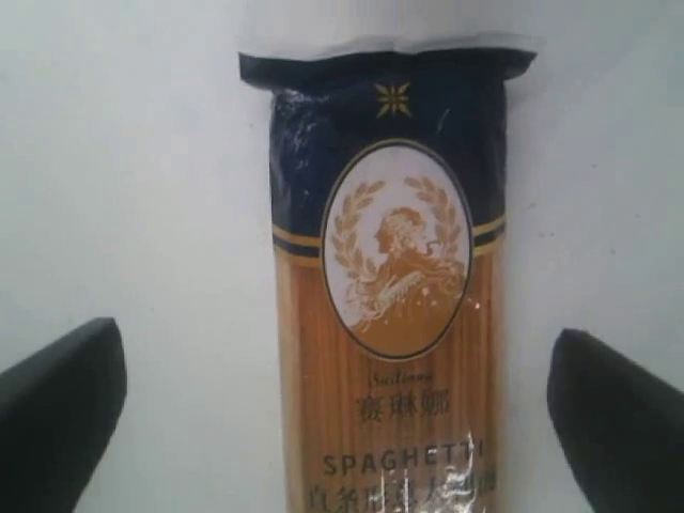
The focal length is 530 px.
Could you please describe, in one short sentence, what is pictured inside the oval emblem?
The oval shows a golden figure with flowing hair, framed by leafy laurel branches.

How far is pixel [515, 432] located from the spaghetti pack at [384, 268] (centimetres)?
10.4

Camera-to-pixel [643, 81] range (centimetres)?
21.1

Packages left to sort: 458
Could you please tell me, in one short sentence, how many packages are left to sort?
There are 458 packages left to sort.

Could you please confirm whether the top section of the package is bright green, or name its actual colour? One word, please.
Navy

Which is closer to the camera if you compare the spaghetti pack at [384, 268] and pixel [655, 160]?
spaghetti pack at [384, 268]

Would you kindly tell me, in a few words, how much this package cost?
Sorry, I can't tell its price.

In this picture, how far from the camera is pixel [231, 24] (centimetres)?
20.6

